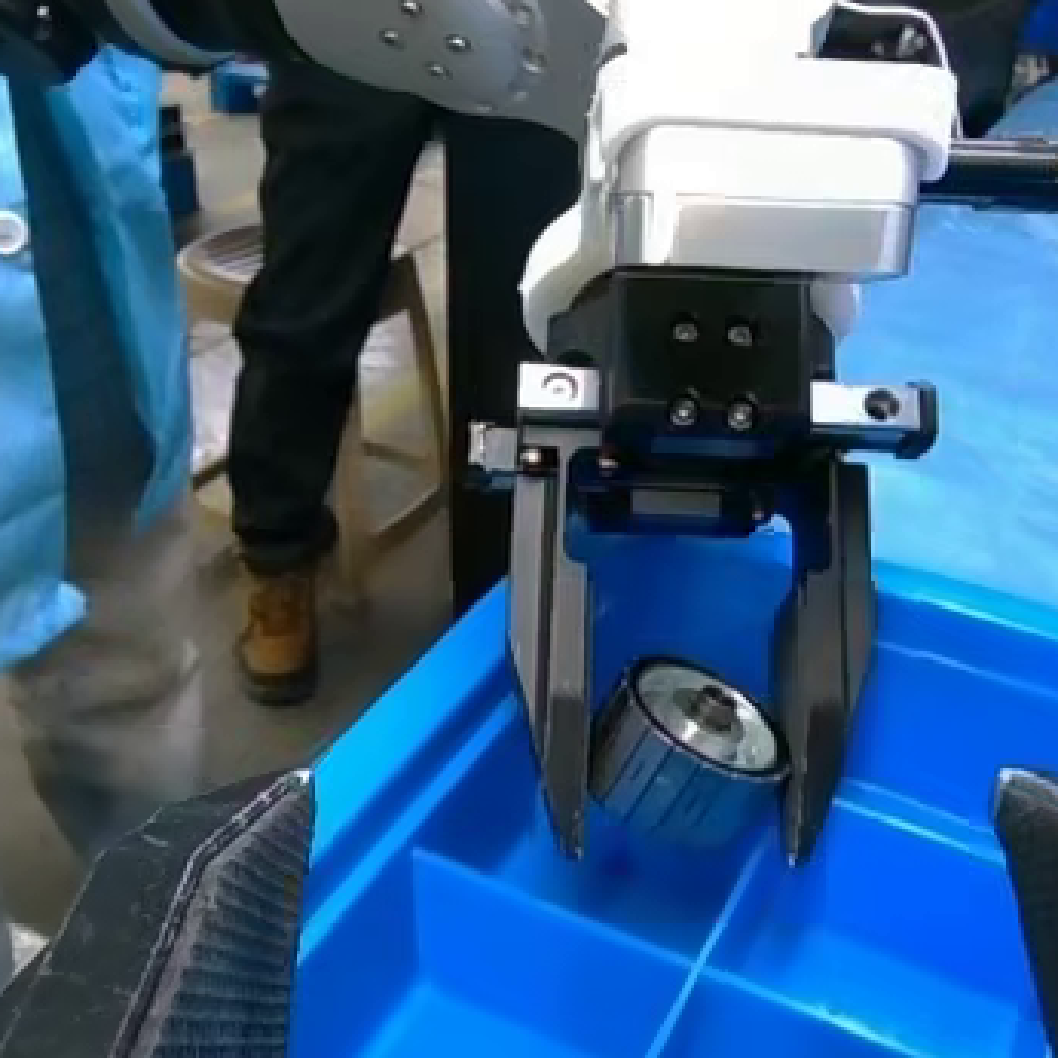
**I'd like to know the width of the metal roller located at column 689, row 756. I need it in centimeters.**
3.5 cm.

